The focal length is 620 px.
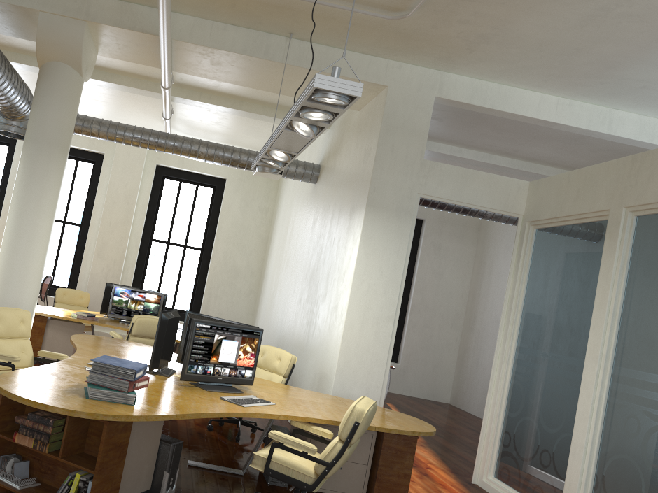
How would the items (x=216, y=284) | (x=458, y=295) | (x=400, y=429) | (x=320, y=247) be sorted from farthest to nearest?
(x=458, y=295)
(x=216, y=284)
(x=320, y=247)
(x=400, y=429)

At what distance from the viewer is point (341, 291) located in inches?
288

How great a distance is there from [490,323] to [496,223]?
2.20m

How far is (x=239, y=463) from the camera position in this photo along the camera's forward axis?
5.74 meters

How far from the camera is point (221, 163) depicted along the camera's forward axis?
376 inches

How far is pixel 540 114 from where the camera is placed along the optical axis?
7.62 meters

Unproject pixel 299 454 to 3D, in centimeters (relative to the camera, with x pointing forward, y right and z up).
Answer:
(420, -20, -139)

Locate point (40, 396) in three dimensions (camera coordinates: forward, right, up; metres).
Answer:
(3.41, -1.68, -0.89)

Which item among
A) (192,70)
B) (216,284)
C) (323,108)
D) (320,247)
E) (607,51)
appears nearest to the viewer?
(323,108)

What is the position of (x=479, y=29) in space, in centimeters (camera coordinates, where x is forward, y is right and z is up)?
(626, 139, 205)

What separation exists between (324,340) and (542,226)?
2.68m

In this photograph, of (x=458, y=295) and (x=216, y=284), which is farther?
(x=458, y=295)

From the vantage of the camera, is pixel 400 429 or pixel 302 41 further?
pixel 302 41

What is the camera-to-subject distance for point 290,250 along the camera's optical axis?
10.9 meters

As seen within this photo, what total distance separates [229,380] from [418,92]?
13.0 ft

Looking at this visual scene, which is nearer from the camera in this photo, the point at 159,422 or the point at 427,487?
the point at 159,422

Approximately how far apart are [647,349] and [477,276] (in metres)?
9.12

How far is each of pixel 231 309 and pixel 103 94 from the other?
17.9ft

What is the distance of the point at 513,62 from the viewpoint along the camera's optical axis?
6.91 metres

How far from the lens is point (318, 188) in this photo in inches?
382

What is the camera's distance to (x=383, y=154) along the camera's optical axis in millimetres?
7138

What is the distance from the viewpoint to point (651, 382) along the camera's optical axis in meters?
5.39

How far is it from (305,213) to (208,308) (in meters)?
4.24
